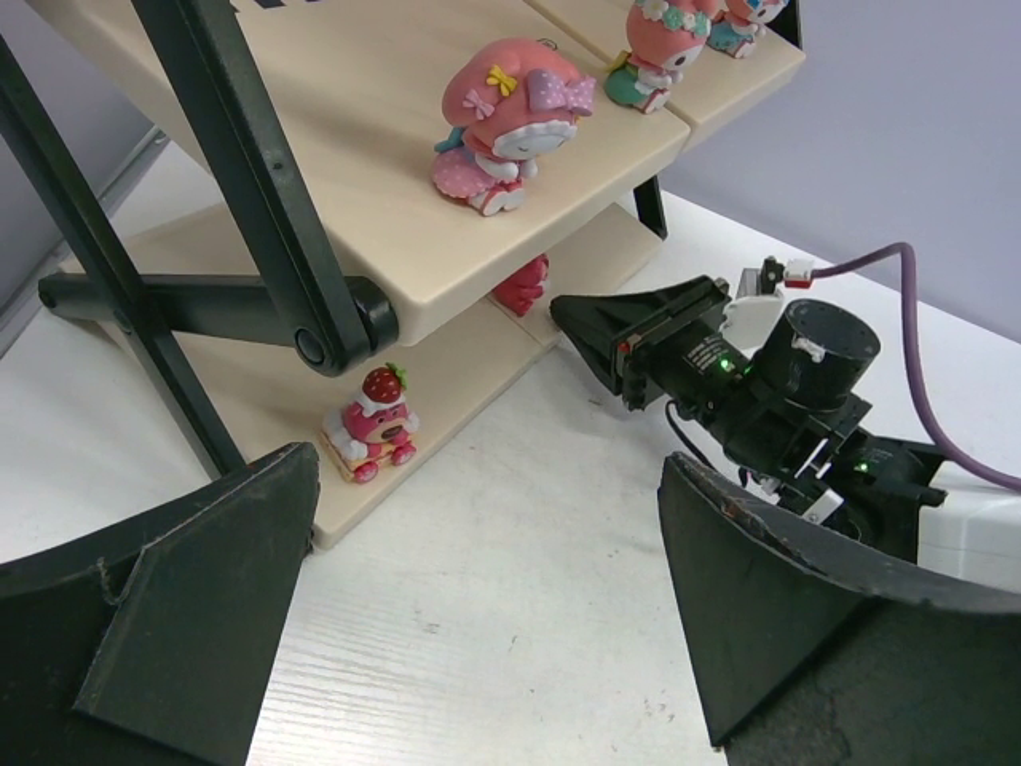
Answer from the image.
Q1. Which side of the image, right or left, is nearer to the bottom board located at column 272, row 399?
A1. left

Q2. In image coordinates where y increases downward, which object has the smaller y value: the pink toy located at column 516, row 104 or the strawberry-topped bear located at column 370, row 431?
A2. the pink toy

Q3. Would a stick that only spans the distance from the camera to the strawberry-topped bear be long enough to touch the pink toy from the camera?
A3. yes

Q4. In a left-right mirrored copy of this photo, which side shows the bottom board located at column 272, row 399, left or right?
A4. right

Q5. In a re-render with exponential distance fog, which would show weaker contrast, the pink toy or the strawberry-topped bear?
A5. the strawberry-topped bear

